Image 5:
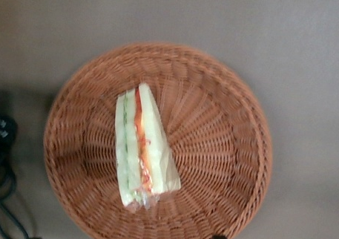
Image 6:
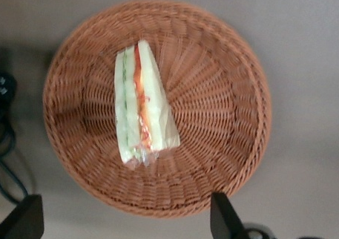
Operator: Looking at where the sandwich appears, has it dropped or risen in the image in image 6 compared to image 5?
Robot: Risen.
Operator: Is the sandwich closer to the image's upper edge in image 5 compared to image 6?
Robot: No.
